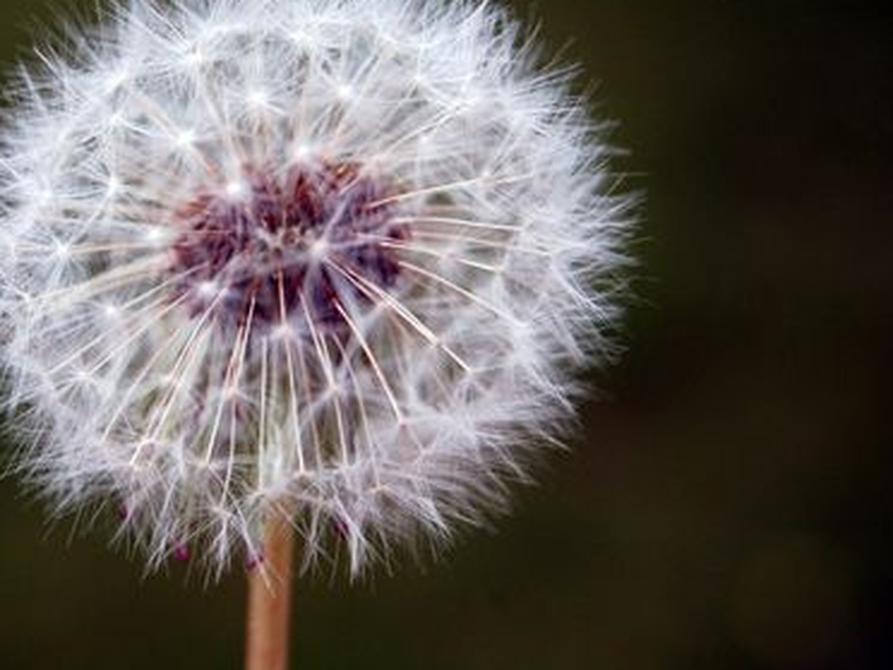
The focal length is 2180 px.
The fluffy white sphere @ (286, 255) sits 0.127 m from the camera.
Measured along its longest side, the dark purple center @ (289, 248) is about 0.014 m.
